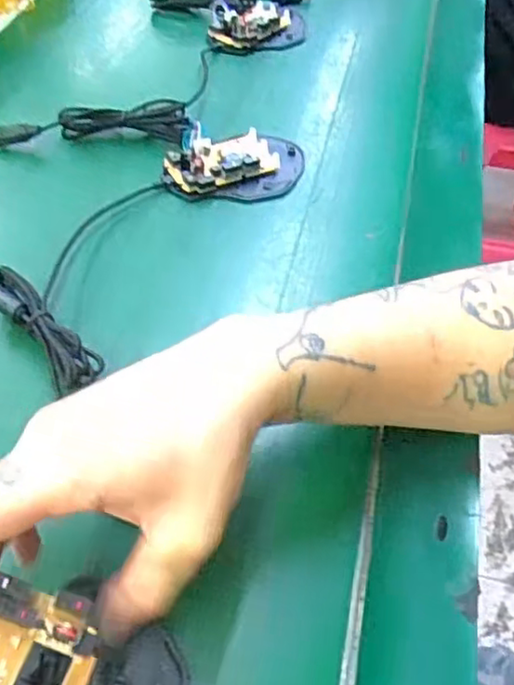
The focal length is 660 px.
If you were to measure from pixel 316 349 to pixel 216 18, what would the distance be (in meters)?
0.504

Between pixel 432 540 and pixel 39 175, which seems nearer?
pixel 432 540

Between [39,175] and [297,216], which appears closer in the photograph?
[297,216]

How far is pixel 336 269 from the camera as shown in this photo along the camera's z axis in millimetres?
440

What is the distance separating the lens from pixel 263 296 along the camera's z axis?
1.378 ft

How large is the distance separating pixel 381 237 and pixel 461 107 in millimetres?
209

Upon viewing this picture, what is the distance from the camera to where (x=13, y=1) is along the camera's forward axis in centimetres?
69.3

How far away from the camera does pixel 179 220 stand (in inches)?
18.21

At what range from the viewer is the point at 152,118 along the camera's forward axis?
52.5 cm

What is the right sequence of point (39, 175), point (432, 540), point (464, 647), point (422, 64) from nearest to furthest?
point (464, 647), point (432, 540), point (39, 175), point (422, 64)

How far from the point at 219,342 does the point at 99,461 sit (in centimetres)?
7.8

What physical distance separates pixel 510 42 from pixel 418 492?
0.973m

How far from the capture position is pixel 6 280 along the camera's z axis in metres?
0.384

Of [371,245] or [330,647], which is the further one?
[371,245]

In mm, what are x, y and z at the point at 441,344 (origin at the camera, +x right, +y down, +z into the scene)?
(86, 1, 307)

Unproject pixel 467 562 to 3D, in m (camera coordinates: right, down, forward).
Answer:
(0.100, 0.105, 0.316)

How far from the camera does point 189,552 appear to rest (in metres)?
0.240

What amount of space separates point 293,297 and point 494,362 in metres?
0.147

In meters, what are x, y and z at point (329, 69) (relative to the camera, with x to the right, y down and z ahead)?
(0.067, -0.254, 0.612)

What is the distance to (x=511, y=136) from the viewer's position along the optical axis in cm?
121.0

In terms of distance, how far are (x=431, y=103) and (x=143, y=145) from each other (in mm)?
261

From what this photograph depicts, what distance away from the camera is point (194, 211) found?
0.469m

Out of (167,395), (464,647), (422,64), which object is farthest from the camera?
(422,64)
